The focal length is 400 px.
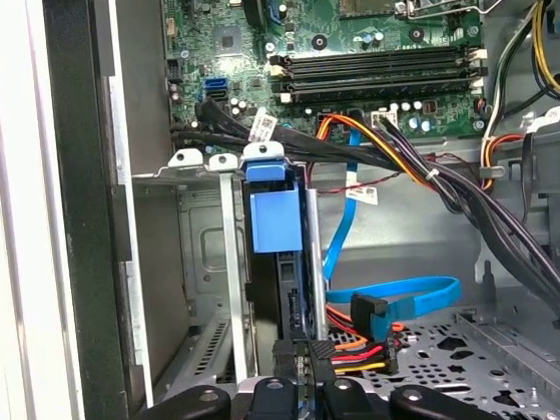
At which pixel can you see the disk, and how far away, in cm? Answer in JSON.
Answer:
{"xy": [296, 297], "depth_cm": 18.1}

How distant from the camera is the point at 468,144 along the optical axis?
0.32 metres

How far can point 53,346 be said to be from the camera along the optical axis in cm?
34.1

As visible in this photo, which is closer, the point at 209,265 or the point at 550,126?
the point at 550,126

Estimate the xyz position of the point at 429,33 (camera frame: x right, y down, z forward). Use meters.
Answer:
(0.116, -0.137, 0.306)

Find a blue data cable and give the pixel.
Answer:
(399,297)

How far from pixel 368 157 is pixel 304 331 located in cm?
12.8

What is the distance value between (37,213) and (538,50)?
414 millimetres

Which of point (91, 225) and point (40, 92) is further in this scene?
point (40, 92)

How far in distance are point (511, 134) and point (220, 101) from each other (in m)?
0.21

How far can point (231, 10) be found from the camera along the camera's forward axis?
30.7cm

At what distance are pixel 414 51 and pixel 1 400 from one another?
1.491ft

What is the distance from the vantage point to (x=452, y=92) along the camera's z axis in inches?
12.04

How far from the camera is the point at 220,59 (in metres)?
0.31

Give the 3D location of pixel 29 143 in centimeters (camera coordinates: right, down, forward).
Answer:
(-21.4, -5.6, 33.3)

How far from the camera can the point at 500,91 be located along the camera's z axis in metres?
0.30

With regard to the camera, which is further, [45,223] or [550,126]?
[45,223]

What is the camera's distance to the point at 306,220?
0.18 m

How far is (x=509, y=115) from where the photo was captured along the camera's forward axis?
31.5 cm
